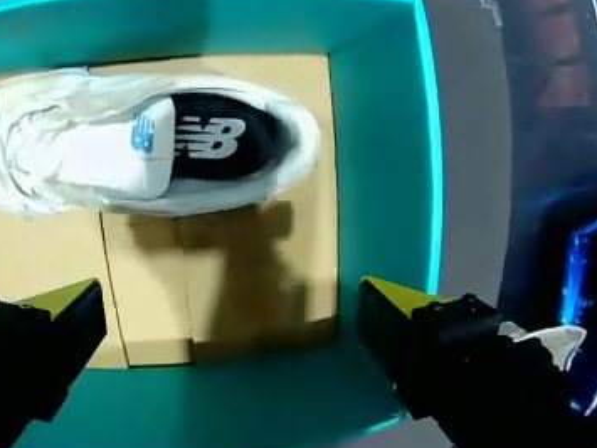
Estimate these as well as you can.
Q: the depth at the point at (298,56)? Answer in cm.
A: 28.8
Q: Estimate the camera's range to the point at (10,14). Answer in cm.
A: 11.1
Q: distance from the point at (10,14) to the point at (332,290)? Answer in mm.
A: 340
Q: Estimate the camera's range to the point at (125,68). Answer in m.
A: 0.243
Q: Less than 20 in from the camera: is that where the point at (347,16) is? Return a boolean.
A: true
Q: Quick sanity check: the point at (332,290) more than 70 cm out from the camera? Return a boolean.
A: false
